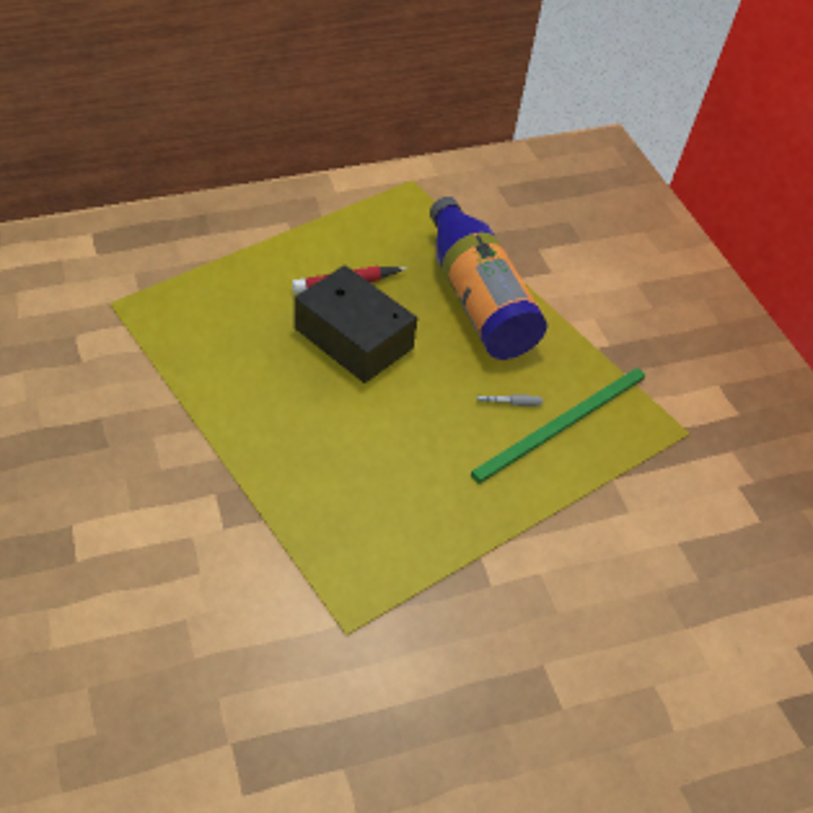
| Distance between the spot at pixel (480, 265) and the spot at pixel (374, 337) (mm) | 127 millimeters |
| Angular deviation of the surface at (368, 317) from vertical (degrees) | 90° |
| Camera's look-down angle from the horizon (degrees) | 50° |
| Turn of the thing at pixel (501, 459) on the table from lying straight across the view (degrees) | 39° |
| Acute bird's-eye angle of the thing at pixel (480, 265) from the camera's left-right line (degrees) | 70° |
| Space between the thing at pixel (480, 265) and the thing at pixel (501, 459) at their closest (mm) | 70 millimeters |
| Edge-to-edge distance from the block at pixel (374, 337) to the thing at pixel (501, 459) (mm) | 132 millimeters |
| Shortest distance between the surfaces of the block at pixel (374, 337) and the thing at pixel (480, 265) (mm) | 53 millimeters |
